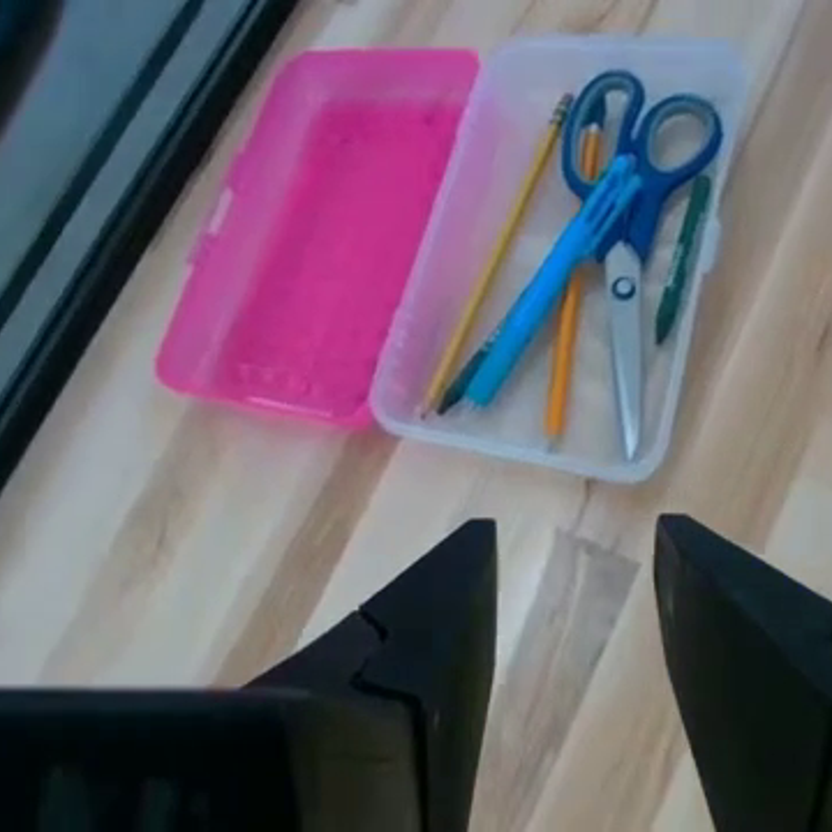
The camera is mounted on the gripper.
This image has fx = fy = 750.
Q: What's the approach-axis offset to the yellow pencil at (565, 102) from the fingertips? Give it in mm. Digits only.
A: 326
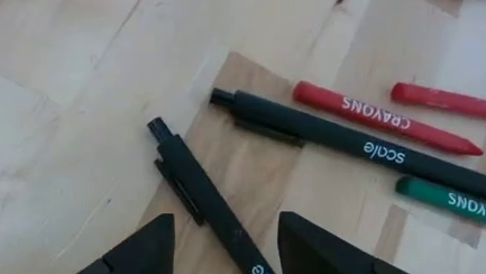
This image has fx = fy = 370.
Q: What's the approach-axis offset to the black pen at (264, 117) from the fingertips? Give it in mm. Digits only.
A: 44
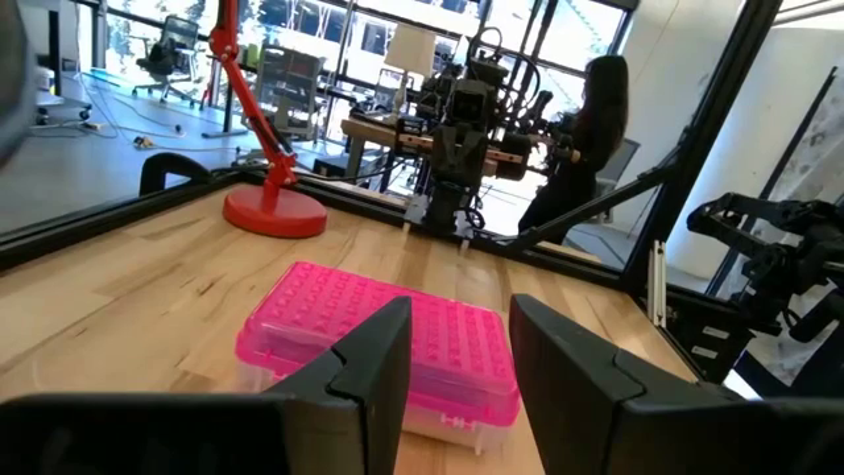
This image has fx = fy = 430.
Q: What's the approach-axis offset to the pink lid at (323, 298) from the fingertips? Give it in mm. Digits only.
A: 213
